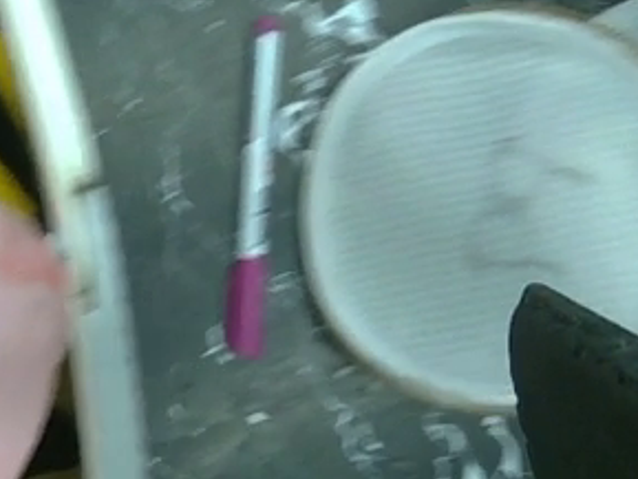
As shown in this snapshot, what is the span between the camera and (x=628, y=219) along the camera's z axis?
37.4 centimetres

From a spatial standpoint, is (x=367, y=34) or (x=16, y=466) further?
(x=367, y=34)

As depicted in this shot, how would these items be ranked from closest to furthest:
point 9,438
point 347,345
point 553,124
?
point 9,438, point 553,124, point 347,345

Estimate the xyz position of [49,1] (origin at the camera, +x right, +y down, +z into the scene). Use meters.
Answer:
(-0.111, -0.098, 0.381)

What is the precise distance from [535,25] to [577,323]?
0.28 metres

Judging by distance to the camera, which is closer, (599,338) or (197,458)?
(599,338)

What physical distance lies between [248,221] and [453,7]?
0.13m

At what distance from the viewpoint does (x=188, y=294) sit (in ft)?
1.30

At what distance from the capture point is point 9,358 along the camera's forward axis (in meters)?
0.26

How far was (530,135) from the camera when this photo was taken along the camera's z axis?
38.3 centimetres

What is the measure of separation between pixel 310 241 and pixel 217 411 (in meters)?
0.08

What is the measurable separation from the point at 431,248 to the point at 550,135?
0.06 metres

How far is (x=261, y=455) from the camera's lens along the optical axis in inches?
15.96

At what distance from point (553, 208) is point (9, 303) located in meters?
0.22

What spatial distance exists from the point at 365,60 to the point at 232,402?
0.512 feet

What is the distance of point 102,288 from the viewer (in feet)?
0.69

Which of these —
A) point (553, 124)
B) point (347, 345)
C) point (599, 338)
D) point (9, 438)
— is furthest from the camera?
point (347, 345)

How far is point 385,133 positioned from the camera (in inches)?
15.46

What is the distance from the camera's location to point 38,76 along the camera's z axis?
0.20 m

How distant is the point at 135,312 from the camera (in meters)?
0.39

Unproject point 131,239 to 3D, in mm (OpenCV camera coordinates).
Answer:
(-78, 0, 391)

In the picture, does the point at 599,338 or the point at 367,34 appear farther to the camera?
the point at 367,34

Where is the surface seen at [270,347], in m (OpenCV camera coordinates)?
(-0.021, 0.045, 0.406)
